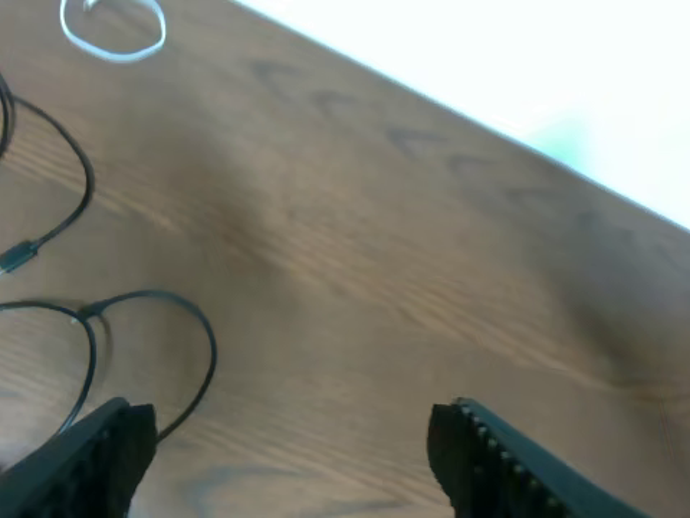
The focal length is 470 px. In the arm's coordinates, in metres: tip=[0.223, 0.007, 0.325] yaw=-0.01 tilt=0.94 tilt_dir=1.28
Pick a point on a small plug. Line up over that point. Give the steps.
Small plug: at (17, 256)
Spot straight below the gripper: (141, 458)
Error right in the picture ~ -0.125 m
Error up in the picture ~ 0.156 m
Picture right, in the arm's axes = (cos(yaw), sin(yaw)) = (cos(-0.01), sin(-0.01)) = (1.000, -0.010)
Picture up, in the arm's axes = (-sin(yaw), cos(yaw)) = (0.010, 1.000)
Move = error right * picture right + error up * picture up = -0.125 * (1.000, -0.010) + 0.156 * (0.010, 1.000) = (-0.123, 0.157) m
New position = tip + move = (0.223, 0.007) + (-0.123, 0.157) = (0.100, 0.164) m
Distance to move = sqrt((-0.123)**2 + 0.157**2) = 0.199 m
Lined up before the move (within 0.02 m)? 0.199 >= 0.02, so no
